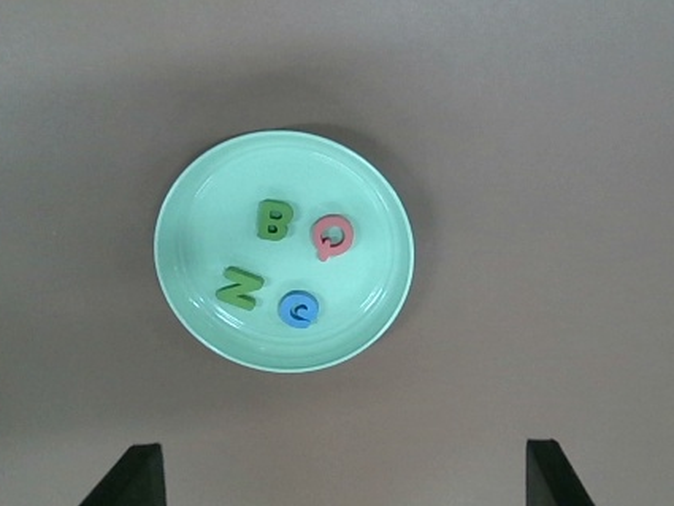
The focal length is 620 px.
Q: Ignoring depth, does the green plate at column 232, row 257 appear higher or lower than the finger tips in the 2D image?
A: Higher.
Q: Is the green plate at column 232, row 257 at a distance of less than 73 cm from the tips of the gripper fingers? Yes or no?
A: Yes.
